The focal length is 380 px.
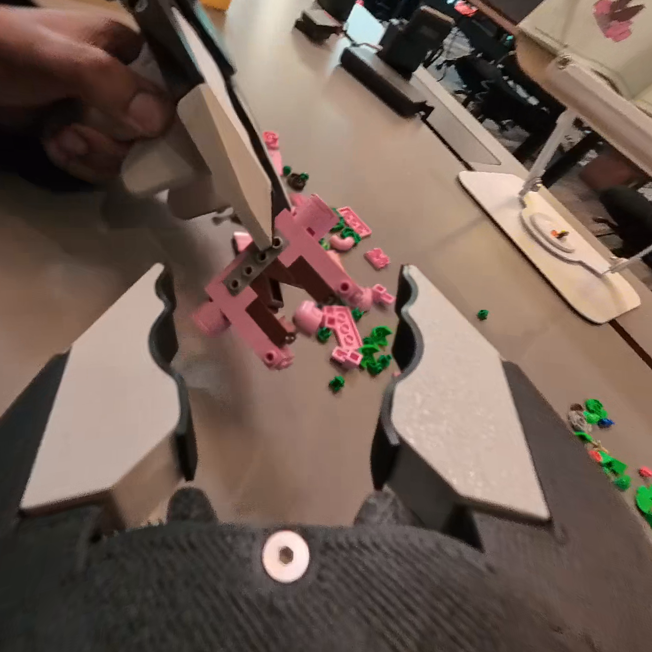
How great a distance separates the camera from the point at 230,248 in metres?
0.234

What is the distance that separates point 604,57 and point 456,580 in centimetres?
44.1

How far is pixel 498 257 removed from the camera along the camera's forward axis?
399 millimetres

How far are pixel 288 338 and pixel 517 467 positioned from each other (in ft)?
0.324

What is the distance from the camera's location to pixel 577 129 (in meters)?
2.598

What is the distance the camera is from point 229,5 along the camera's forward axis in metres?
0.428

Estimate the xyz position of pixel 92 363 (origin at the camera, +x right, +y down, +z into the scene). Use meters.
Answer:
(-0.053, 0.008, 0.081)

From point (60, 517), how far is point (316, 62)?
0.570 meters

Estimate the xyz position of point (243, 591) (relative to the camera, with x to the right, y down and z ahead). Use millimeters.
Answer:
(-11, 32, 49)

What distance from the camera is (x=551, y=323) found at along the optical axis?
14.58 inches

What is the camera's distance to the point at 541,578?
0.190 ft

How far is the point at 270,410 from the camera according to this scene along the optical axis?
19.1 cm

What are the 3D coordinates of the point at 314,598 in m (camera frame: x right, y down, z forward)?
(-0.002, 0.033, 0.049)

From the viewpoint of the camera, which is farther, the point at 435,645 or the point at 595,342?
the point at 595,342

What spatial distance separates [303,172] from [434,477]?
28.6 centimetres

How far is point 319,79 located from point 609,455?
18.64 inches

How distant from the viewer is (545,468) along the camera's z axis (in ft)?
0.235

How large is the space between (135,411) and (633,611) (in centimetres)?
8.0

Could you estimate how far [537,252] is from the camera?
43.9 cm
